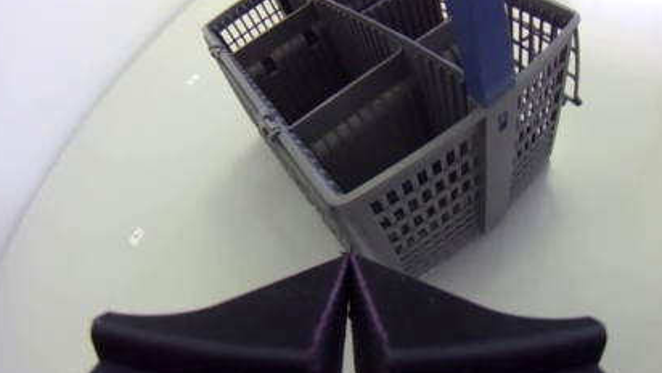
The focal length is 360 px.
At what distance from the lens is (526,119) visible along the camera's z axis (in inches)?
6.54

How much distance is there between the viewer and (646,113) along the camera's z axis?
20.7 centimetres

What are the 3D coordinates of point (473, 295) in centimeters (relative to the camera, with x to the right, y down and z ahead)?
(8.5, 6.6, 20.1)

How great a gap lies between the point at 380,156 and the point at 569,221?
0.433 feet

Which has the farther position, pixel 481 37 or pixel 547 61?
pixel 547 61

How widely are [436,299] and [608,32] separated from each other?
1.187ft

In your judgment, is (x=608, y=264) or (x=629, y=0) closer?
(x=608, y=264)

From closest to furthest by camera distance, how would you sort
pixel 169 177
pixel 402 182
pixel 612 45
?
pixel 402 182
pixel 612 45
pixel 169 177

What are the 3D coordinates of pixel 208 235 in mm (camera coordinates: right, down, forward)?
(-106, 43, 301)

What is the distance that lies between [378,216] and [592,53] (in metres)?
0.277

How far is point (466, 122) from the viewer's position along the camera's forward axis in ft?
0.456

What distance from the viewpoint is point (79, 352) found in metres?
0.283

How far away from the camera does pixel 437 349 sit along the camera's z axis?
0.039m

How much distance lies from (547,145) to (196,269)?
28.1 centimetres

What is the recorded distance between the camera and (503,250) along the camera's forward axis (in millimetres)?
208

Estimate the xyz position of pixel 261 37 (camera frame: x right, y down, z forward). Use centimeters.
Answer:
(-5.2, -10.8, 24.7)

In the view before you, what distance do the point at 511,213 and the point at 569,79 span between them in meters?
0.139

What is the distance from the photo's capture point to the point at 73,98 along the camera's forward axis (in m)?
0.541

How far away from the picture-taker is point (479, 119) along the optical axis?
13.9 centimetres

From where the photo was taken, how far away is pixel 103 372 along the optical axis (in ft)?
0.126

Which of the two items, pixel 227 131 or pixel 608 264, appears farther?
pixel 227 131

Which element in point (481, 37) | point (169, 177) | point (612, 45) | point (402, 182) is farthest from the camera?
point (169, 177)

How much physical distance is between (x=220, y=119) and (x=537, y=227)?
0.325 meters
